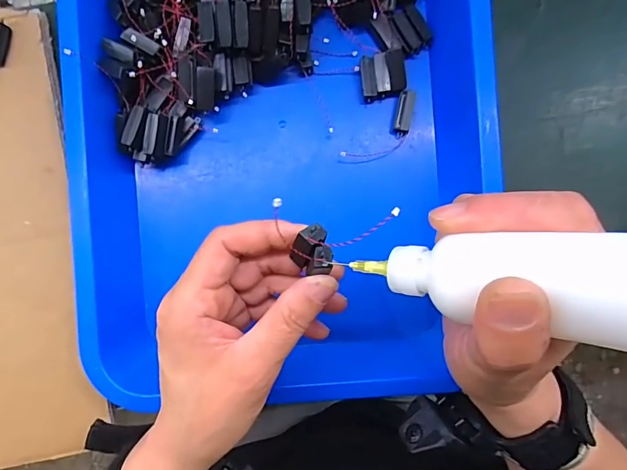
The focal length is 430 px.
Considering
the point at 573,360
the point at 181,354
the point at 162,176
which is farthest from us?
the point at 573,360

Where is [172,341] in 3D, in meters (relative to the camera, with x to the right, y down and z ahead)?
(-0.068, 0.051, 0.204)

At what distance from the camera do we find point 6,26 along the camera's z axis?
0.973ft

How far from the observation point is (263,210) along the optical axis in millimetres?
313

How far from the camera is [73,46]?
271mm

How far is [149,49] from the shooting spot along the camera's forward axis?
27.9cm

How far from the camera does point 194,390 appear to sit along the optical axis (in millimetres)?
205

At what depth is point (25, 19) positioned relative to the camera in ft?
0.991

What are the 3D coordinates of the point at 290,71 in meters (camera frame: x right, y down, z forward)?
(-0.017, -0.118, 0.313)

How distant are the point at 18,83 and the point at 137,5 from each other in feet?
0.347

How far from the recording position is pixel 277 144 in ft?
1.030

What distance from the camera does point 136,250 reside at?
0.991ft

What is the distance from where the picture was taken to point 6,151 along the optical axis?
0.302 metres

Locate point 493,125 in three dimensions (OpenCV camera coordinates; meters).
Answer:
(0.112, -0.069, 0.275)

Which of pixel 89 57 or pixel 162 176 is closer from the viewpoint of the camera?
pixel 89 57

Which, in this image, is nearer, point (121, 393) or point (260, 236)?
point (260, 236)

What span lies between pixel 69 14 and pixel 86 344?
0.208 m

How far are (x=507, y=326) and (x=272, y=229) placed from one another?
116mm

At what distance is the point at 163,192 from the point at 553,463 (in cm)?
29.8

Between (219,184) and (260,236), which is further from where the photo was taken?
(219,184)

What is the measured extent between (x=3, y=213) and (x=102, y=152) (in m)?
0.090

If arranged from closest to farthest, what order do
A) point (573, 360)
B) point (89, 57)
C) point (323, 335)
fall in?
point (323, 335) < point (89, 57) < point (573, 360)

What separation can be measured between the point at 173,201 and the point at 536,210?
9.53 inches
